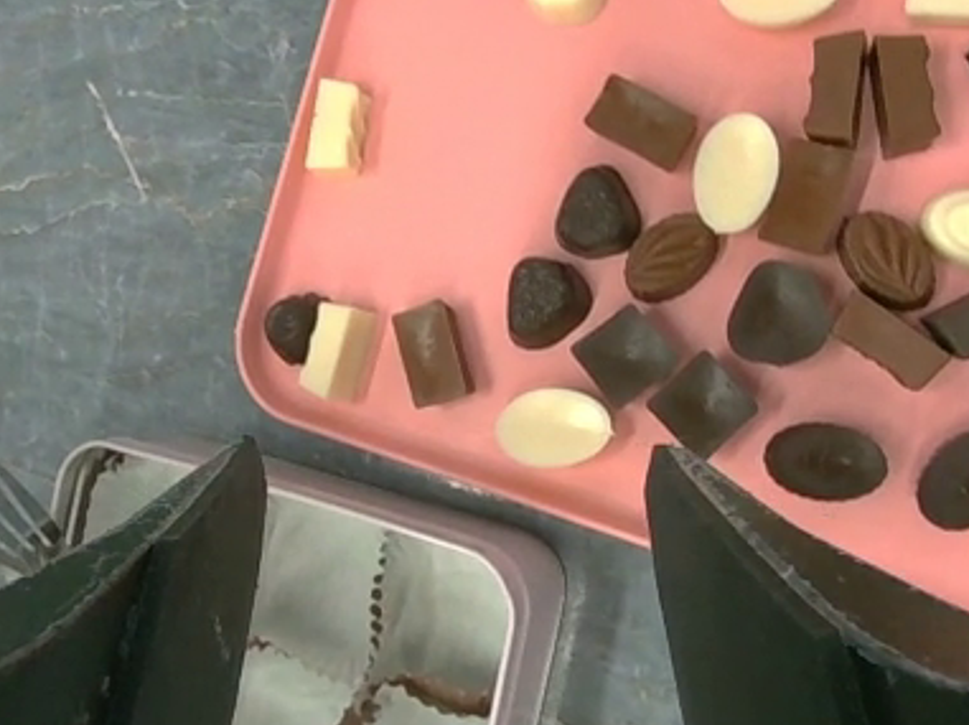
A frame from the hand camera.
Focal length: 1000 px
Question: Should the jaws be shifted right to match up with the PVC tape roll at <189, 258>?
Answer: I'd need a view that shows the PVC tape roll, and this one doesn't.

Question: my fingertips and the tin at <537, 649>: how far apart?
Answer: The gap between the jaw tips and the tin at <537, 649> is about 19.8 centimeters.

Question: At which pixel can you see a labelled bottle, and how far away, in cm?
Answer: This photo doesn't show any labelled bottle.

